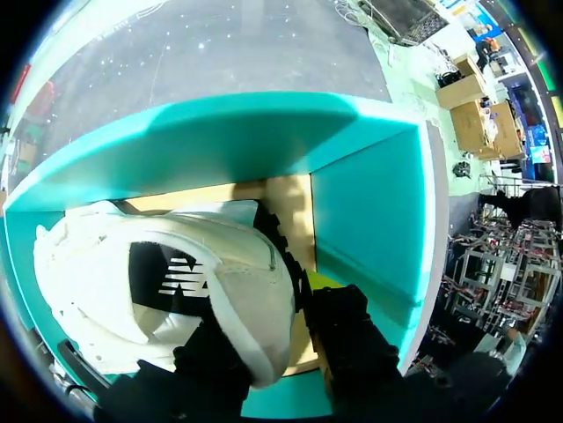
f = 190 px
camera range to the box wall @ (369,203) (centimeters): 9.1
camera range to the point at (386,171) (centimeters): 7.4
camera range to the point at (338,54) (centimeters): 18.9
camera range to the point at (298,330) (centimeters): 18.9
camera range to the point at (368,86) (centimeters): 20.0
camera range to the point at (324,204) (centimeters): 15.4
